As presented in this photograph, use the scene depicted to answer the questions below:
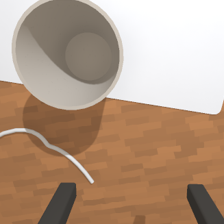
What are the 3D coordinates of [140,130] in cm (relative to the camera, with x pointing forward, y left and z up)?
(25.5, -3.8, -2.4)

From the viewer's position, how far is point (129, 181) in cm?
27.5

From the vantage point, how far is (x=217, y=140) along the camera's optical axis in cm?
24.9

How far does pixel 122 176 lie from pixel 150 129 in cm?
7.9

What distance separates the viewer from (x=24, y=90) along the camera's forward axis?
0.834 ft

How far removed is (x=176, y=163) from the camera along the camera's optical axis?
0.862ft

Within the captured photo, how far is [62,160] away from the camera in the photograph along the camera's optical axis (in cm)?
27.5

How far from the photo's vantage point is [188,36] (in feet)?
0.719

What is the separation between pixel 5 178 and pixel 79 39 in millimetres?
216

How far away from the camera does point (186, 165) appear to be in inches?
10.32

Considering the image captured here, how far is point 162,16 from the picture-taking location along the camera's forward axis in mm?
216

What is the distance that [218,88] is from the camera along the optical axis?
0.231 meters

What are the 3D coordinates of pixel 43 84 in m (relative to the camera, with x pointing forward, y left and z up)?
(0.179, 0.060, 0.024)

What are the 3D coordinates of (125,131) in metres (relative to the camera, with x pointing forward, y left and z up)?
(0.257, -0.018, -0.025)
